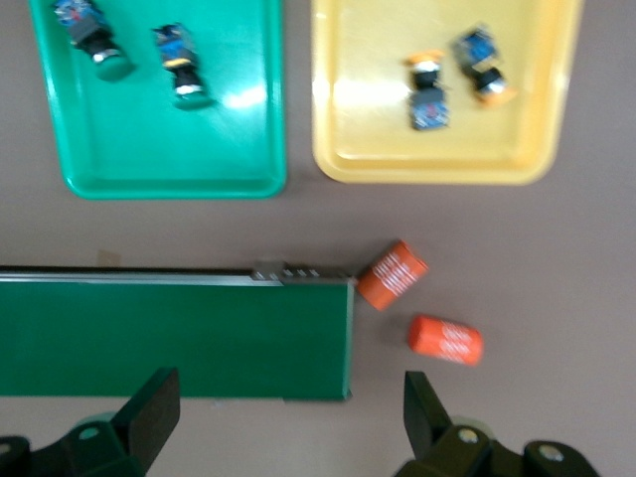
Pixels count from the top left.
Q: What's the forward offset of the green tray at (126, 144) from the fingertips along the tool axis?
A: 30.1 centimetres.
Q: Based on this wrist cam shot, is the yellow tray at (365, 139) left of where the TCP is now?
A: No.
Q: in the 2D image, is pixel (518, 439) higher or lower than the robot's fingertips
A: Lower.
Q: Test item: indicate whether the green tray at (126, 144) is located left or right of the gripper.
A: Left.
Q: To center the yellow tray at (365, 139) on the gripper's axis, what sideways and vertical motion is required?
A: Right: 6.5 centimetres and up: 14.2 centimetres.
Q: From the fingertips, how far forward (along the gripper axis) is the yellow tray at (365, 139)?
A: 30.0 centimetres.
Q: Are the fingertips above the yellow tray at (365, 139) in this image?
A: No.
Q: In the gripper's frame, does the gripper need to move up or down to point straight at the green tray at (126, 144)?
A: Up.
